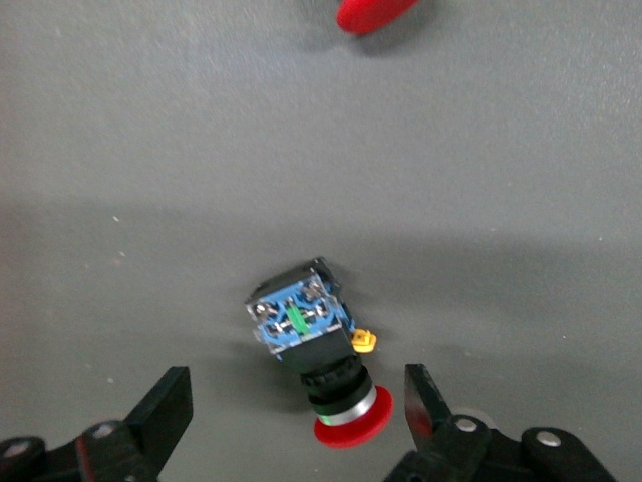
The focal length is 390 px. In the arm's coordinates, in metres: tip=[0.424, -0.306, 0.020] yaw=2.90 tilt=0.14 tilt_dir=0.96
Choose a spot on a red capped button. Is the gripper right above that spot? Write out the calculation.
Red capped button: at (315, 357)
Going straight down, the gripper lands at: (300, 389)
Error right in the picture: about 0.007 m
Error up in the picture: about 0.017 m
Picture right, in the arm's axes = (cos(yaw), sin(yaw)) = (cos(2.90), sin(2.90)) = (-0.971, 0.239)
Picture up, in the arm's axes = (-sin(yaw), cos(yaw)) = (-0.239, -0.971)
Move = error right * picture right + error up * picture up = 0.007 * (-0.971, 0.239) + 0.017 * (-0.239, -0.971) = (-0.011, -0.015) m
Target = tip + move = (0.424, -0.306) + (-0.011, -0.015) = (0.413, -0.321) m
Distance to move = sqrt((-0.011)^2 + (-0.015)^2) = 0.019 m
Lined up (within 0.02 m)? 0.019 < 0.02, so yes
